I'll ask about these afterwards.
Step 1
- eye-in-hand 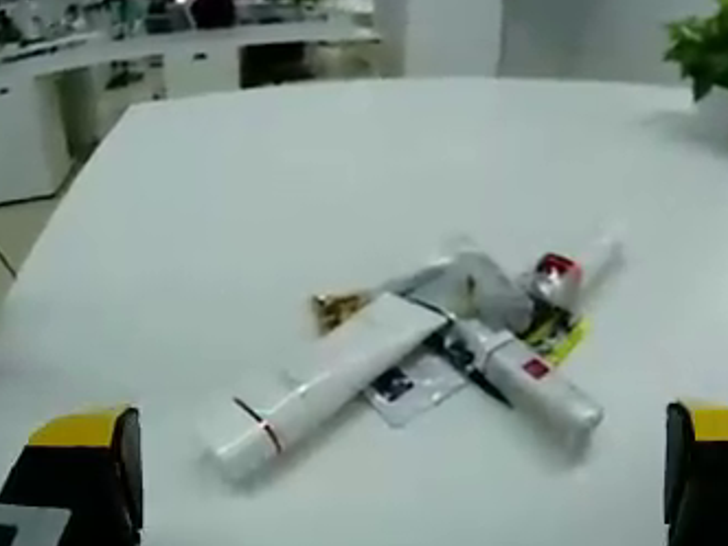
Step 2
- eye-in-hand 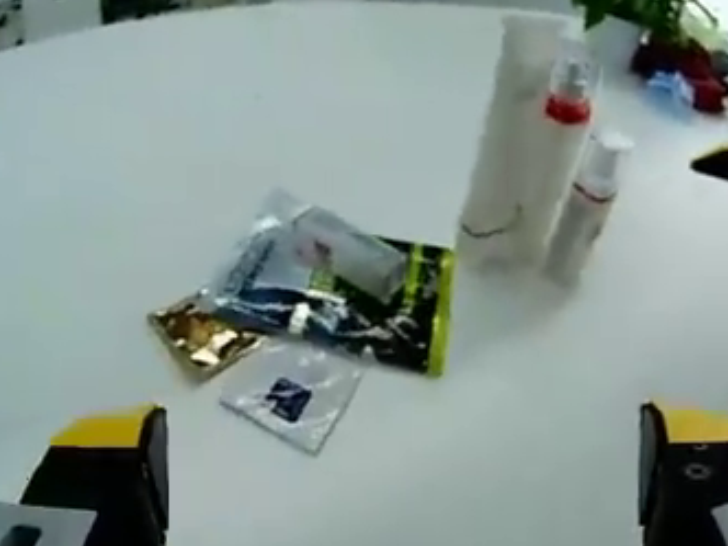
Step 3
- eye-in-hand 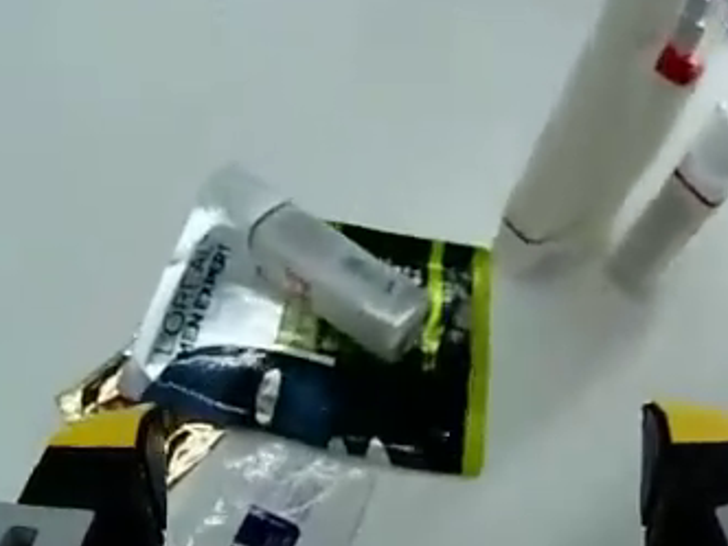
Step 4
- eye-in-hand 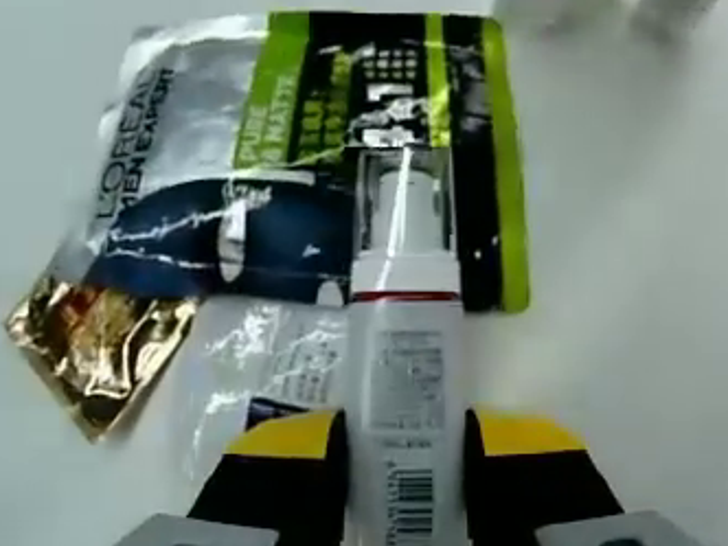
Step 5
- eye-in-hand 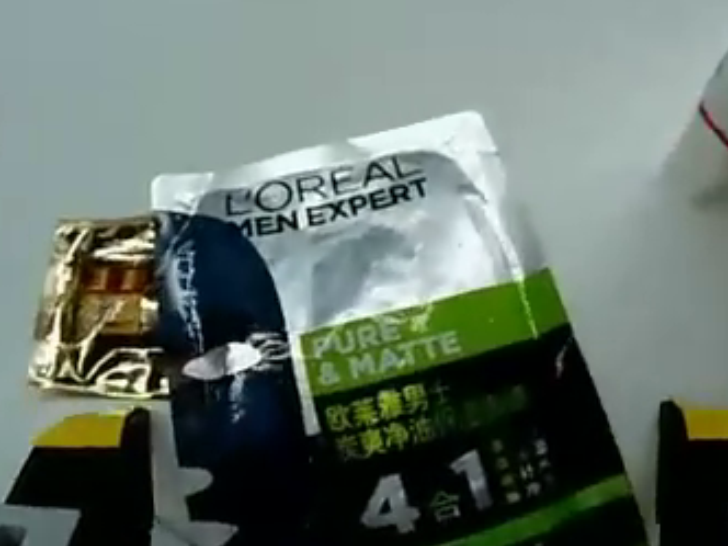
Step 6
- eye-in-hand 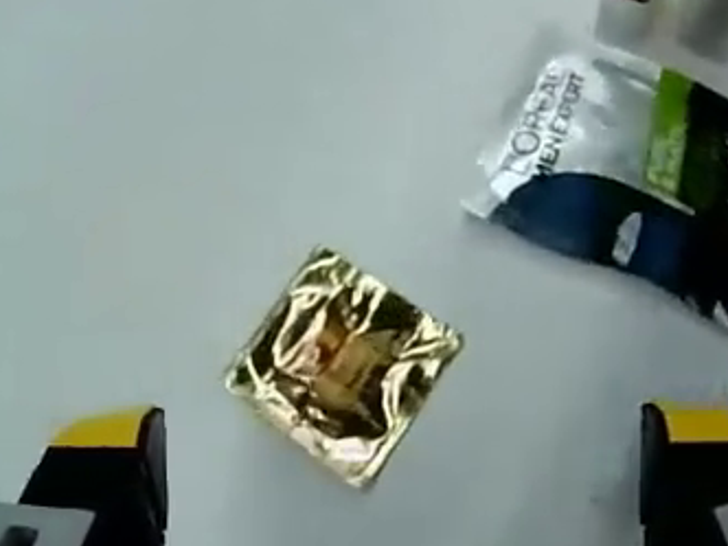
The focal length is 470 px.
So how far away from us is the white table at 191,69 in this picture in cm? 21.5
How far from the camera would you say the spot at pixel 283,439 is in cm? 15.1
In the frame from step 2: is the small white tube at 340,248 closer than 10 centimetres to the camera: no
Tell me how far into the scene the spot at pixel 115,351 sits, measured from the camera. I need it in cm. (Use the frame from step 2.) 25.8
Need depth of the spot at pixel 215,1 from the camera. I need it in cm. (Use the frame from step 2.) 282.8
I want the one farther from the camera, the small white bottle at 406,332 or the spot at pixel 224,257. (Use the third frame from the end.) spot at pixel 224,257
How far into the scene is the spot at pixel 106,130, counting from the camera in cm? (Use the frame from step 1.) 288.6
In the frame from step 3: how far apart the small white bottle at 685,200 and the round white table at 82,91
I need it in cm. 39.9
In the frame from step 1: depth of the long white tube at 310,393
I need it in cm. 26.9
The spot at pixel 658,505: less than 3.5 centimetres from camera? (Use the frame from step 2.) no
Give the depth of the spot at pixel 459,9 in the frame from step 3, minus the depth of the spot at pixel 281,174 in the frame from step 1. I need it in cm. -20.2
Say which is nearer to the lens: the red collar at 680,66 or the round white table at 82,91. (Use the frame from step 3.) red collar
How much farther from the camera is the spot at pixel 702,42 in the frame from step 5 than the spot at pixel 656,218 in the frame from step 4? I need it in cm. 3.0
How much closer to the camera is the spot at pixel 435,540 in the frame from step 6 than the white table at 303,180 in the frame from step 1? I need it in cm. 45.4
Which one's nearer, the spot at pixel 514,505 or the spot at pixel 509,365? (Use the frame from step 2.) spot at pixel 514,505
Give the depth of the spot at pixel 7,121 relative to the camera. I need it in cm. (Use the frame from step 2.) 46.0
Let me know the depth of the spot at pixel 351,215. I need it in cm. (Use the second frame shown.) 38.2
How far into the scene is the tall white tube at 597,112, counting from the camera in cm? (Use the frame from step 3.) 14.5
